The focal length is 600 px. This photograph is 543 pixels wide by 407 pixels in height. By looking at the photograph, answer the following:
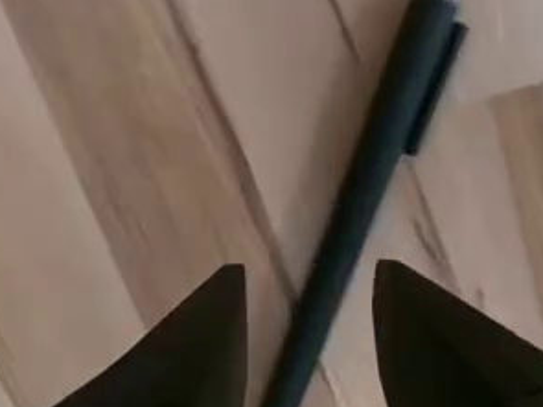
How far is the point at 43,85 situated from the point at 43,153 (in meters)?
0.018

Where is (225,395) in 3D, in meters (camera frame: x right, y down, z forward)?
(-0.006, 0.023, 0.073)

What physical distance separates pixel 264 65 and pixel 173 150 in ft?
0.103

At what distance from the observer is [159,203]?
15.4 centimetres

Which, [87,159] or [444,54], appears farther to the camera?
[87,159]

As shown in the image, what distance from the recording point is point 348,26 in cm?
13.2

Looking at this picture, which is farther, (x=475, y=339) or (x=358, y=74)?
(x=358, y=74)

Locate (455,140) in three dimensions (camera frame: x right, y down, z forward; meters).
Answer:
(0.042, -0.014, 0.137)

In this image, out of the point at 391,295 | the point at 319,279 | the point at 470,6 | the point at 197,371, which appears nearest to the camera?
the point at 197,371

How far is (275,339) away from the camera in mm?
161

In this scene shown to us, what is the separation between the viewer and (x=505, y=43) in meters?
0.128

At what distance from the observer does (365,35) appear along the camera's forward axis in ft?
0.434

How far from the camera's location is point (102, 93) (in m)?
0.146

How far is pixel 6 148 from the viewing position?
15.6cm

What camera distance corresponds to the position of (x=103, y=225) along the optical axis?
158mm

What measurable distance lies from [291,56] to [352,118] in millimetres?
20

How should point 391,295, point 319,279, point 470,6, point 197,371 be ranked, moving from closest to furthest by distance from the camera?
1. point 197,371
2. point 391,295
3. point 470,6
4. point 319,279

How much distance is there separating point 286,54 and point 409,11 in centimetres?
2.8

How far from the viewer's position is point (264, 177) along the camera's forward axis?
0.147m

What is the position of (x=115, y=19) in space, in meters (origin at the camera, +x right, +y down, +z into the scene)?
(-0.038, -0.044, 0.140)

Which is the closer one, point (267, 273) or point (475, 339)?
point (475, 339)

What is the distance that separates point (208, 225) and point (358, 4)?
6.5 cm

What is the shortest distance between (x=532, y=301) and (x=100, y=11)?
0.125 meters
